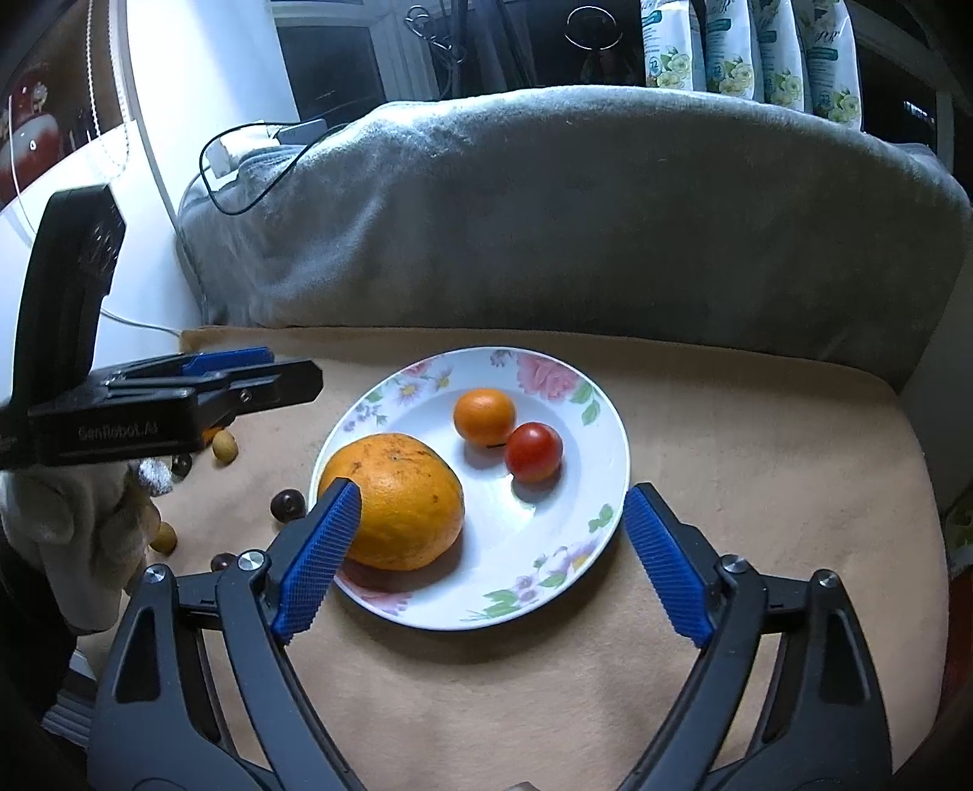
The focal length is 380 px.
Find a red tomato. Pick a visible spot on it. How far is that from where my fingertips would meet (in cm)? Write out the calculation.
Where the fingertips would meet: at (491, 488), depth ≈ 12.9 cm
Red tomato: at (534, 452), depth ≈ 19.0 cm
Ahead = object depth - fingertip depth = 19.0 - 12.9 = 6.1 cm
Right of the fingertips ≈ 2.2 cm
Down from the fingertips ≈ -0.2 cm
Distance = sqrt(ahead^2 + right^2 + down^2) = sqrt(6.1^2 + 2.2^2 + (-0.2)^2) = 6.5 cm
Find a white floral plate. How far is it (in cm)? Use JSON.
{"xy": [578, 475], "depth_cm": 18.9}
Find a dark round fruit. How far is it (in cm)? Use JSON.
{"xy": [287, 505], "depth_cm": 20.5}
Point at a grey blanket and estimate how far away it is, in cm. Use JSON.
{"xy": [578, 213], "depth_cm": 20.7}
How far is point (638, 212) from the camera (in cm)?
19.4
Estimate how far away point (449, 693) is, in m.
0.128
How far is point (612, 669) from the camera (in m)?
0.124
